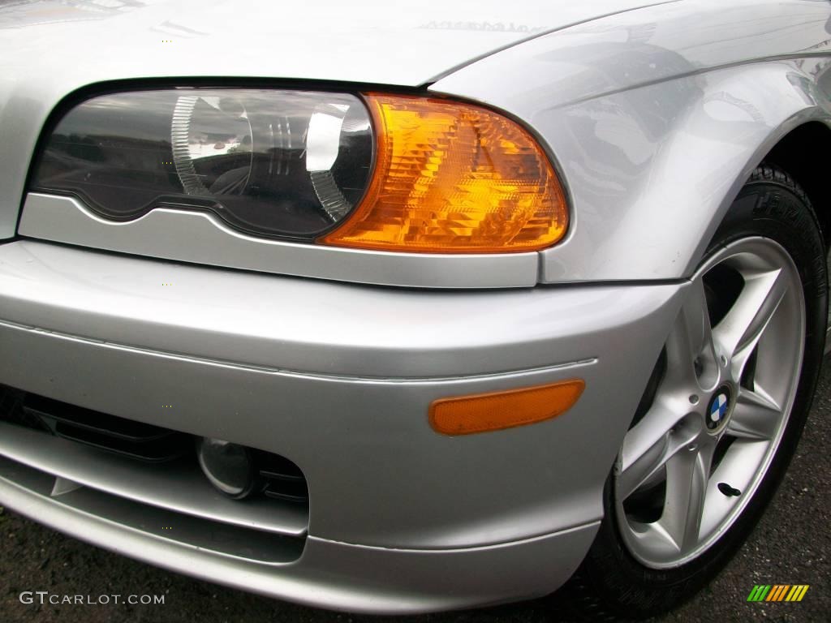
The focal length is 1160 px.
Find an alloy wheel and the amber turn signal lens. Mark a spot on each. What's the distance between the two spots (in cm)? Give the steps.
Alloy wheel: at (714, 405), depth ≈ 146.8 cm
Amber turn signal lens: at (454, 183), depth ≈ 116.2 cm
Offset across the image ≈ 42.0 cm
Depth offset = 146.8 - 116.2 = 30.6 cm
Distance = √(offset across the image² + depth offset²) = √(42.0² + 30.6²) = 52.0 cm
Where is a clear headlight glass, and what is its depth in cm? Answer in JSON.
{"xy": [217, 156], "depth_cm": 120.6}
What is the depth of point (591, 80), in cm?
119.3
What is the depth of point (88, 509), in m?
1.356
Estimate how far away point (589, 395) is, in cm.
119.5
